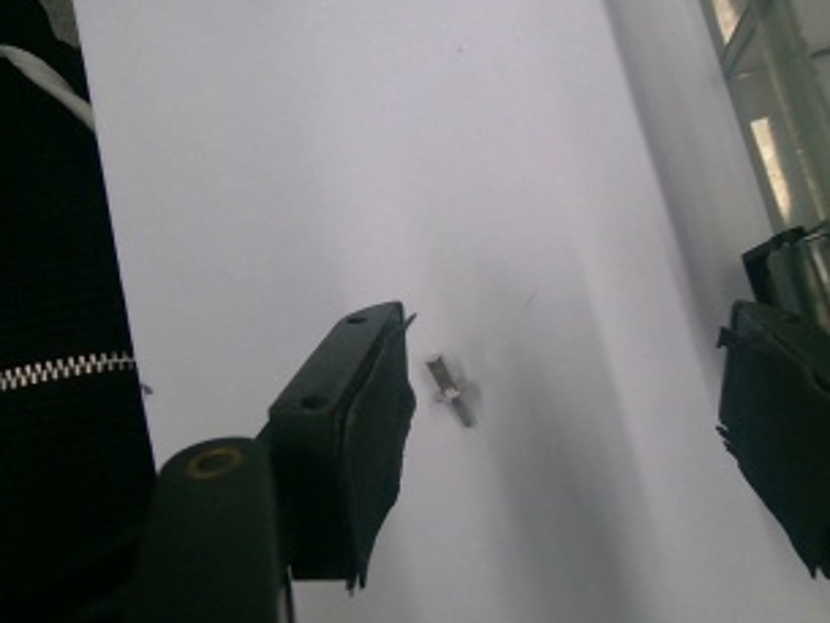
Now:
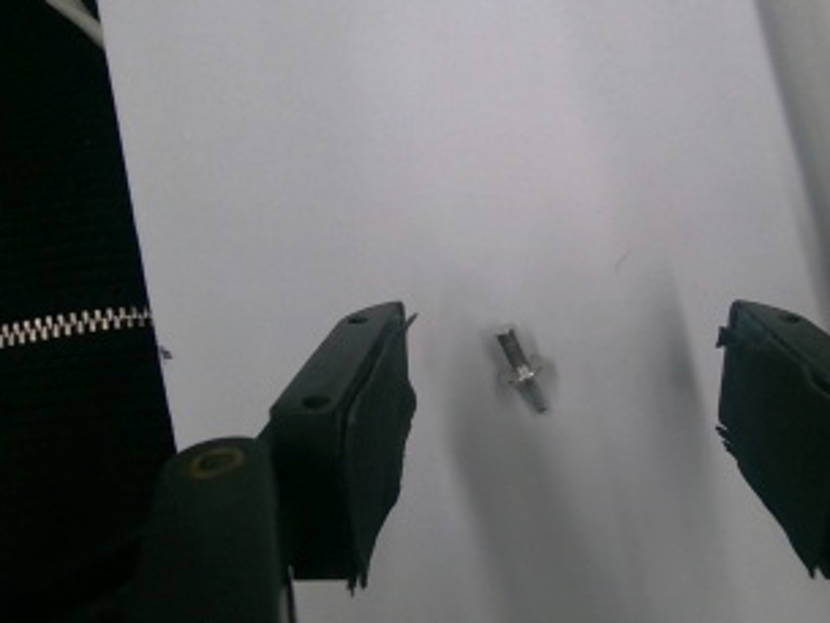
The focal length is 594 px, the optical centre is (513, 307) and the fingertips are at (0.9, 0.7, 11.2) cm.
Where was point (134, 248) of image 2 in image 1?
[117, 298]
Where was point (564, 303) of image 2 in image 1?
[485, 334]
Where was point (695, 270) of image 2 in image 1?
[593, 304]
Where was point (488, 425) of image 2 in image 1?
[425, 439]
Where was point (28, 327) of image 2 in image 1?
[20, 373]
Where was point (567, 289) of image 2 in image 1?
[487, 323]
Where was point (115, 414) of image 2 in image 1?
[99, 448]
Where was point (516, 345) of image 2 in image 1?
[444, 370]
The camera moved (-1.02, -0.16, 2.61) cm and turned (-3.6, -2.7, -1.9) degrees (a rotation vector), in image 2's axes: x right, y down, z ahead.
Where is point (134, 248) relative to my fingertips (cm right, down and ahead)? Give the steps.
Match in image 1: (117, 298)
Lens distortion: small
Corrected for the turn = (117, 298) rotated by (3.6, 2.7, 1.9) degrees = (156, 249)
Shift in x = 156 - 134 = 22 px
Pixels from centre = 156 - 513 = -357 px
Depth = (focal length · move right - pixels from centre · move ahead) / shift = (594 · (-1.02) - (-357) · 2.61) / 22 = (-605.88 - (-931.77)) / 22 = 325.89 / 22 = 14.8 cm
Right of the camera = (x - centre x) · depth / focal length = (134 - 513) · 14.8 / 594 = -9.4 cm
Down from the camera = (y - centre y) · depth / focal length = (248 - 307) · 14.8 / 594 = -1.5 cm
Offset = (right, down, depth) - fingertips = (-9.4, -1.5, 14.8) - (0.9, 0.7, 11.2) = (-10.3, -2.2, 3.6) cm
Would the fingertips close on that exact spot? no
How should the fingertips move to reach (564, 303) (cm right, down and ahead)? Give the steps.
Match in image 1: (485, 334)
Lens distortion: small
Corrected for the turn = (485, 334) rotated by (3.6, 2.7, 1.9) degrees = (513, 296)
Shift in x = 513 - 564 = -51 px
Pixels from centre = 513 - 513 = 0 px
Depth = (focal length · move right - pixels from centre · move ahead) / shift = (594 · (-1.02) - 0 · 2.61) / (-51) = (-605.88 - 0) / (-51) = -605.88 / (-51) = 11.9 cm
Right of the camera = (x - centre x) · depth / focal length = (564 - 513) · 11.9 / 594 = 1.0 cm
Down from the camera = (y - centre y) · depth / focal length = (303 - 307) · 11.9 / 594 = -0.1 cm
Offset = (right, down, depth) - fingertips = (1.0, -0.1, 11.9) - (0.9, 0.7, 11.2) = (0.1, -0.8, 0.7) cm
Would the fingertips close on that exact spot? maybe
